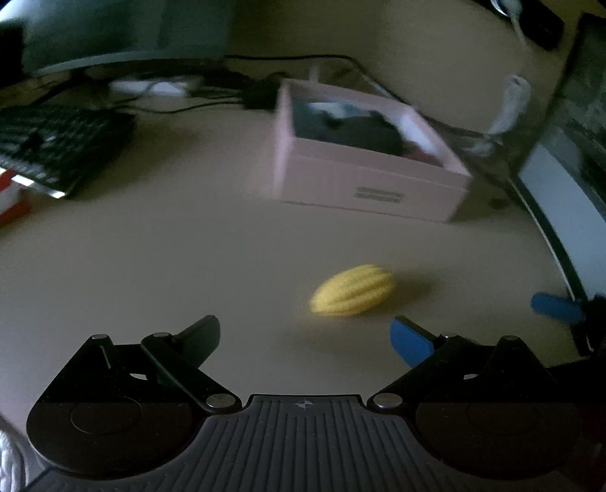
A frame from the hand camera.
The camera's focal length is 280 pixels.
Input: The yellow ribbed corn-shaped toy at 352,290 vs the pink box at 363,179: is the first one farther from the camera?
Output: No.
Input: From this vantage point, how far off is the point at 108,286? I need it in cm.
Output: 17.1 cm.
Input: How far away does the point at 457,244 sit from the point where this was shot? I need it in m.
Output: 0.284 m.
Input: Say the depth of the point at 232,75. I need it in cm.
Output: 41.9 cm.
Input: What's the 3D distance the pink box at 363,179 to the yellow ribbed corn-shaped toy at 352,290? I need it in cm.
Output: 11.6 cm.
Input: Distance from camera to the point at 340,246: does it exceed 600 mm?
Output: No.
